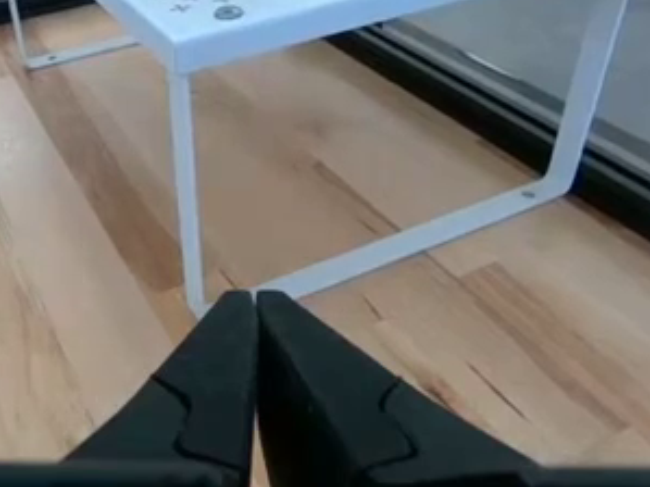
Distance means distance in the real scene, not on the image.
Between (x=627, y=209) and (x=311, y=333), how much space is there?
32.8 centimetres

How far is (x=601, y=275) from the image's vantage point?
354 millimetres

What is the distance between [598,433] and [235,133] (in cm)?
25.5

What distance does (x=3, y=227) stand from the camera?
0.35m

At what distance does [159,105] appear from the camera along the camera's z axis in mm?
460

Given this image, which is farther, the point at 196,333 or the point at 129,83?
the point at 129,83

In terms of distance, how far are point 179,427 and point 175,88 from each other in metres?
0.19

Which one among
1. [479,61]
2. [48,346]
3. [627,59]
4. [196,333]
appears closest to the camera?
[196,333]

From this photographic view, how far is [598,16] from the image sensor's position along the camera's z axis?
1.128 ft

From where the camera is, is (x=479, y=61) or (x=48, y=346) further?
(x=479, y=61)

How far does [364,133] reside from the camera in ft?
1.45

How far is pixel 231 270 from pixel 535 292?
138 millimetres

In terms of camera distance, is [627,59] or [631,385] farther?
[627,59]

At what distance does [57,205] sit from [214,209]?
8.7 cm

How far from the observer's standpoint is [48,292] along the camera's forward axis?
0.32m

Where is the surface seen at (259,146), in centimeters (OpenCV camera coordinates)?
(-4.1, -5.9, 42.4)

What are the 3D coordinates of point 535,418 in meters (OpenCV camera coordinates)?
(0.076, 0.065, 0.288)

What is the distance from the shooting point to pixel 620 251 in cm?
36.9

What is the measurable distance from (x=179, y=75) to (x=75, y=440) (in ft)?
0.47

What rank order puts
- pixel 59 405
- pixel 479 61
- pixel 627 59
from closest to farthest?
pixel 59 405 → pixel 479 61 → pixel 627 59

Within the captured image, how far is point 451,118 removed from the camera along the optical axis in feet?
1.51

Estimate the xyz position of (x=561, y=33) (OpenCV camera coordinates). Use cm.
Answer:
(82.5, -75.5, 266.7)

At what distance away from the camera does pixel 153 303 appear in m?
0.32
